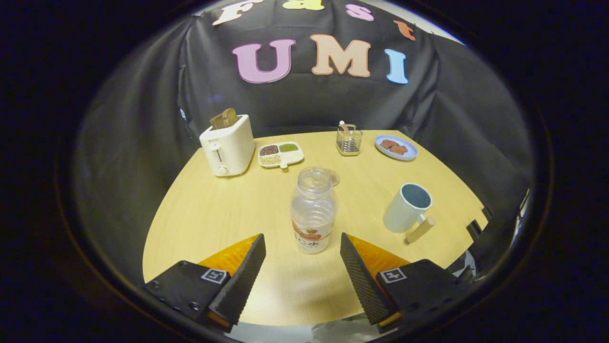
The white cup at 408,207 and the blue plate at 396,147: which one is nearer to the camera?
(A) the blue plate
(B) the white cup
B
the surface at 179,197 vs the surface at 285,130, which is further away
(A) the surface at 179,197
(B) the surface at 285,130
B
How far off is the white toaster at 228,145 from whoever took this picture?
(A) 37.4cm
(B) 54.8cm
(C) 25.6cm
A
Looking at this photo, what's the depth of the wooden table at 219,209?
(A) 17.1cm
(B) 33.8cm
B
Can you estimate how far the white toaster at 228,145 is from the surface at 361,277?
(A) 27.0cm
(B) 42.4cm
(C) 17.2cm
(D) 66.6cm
B
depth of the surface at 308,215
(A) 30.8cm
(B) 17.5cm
B
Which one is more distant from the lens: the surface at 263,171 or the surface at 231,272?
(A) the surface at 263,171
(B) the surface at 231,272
A
